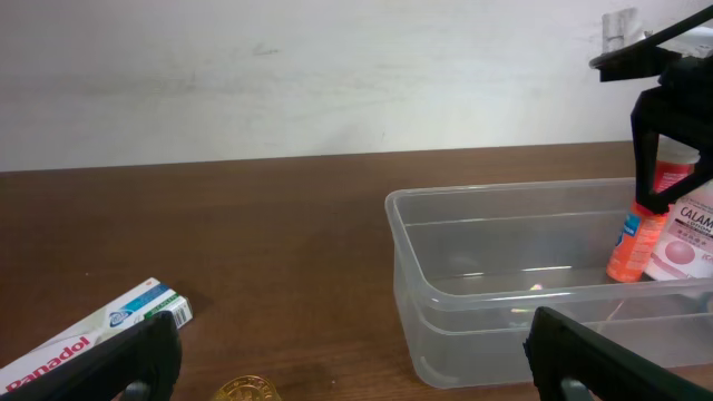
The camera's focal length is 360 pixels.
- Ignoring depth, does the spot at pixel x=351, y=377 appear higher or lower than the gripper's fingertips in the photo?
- lower
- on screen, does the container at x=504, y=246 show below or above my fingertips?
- above
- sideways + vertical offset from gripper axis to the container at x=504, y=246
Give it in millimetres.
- 140 millimetres to the right; 119 millimetres down
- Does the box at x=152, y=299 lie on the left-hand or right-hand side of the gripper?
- left
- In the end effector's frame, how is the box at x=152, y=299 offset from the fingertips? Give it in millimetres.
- 172 millimetres to the left; 134 millimetres down; 163 millimetres forward
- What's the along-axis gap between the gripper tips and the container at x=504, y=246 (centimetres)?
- 22.1 centimetres
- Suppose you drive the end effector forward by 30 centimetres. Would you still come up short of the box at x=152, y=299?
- nope
